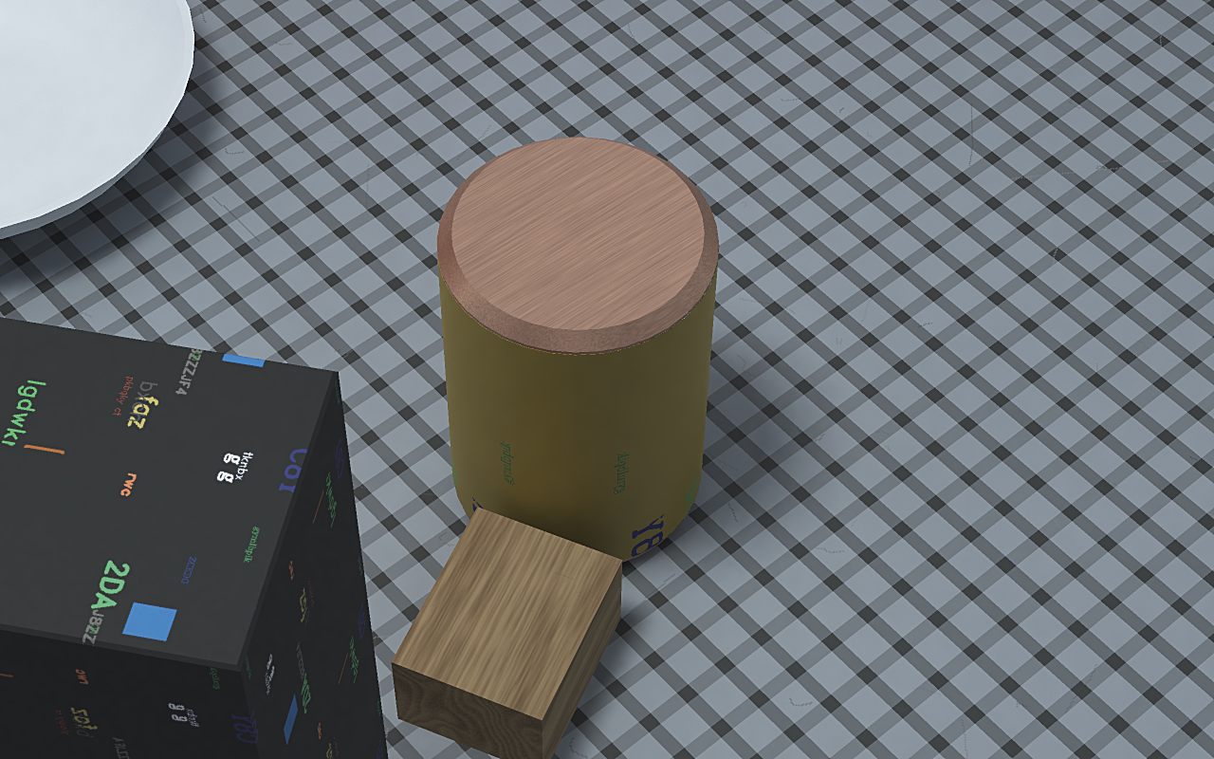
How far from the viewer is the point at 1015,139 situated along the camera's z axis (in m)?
0.787

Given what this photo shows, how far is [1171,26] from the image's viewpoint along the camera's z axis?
2.693 ft

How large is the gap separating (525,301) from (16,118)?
260 millimetres

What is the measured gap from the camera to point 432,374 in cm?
72.6

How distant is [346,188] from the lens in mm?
771

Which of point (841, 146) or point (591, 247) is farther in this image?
point (841, 146)

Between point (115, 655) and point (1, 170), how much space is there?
1.222 feet

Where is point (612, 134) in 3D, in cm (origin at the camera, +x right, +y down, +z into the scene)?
(0.2, -8.2, 78.7)

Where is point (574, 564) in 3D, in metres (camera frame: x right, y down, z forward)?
(-0.009, 0.051, 0.648)

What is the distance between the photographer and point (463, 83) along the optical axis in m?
0.800

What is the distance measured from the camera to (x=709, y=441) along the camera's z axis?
712 mm

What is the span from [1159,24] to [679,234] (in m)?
0.282

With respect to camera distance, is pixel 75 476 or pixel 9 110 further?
pixel 9 110

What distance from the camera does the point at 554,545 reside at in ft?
2.138

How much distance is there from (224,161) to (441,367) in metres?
0.113

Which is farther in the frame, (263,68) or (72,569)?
(263,68)

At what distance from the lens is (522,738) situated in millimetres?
632
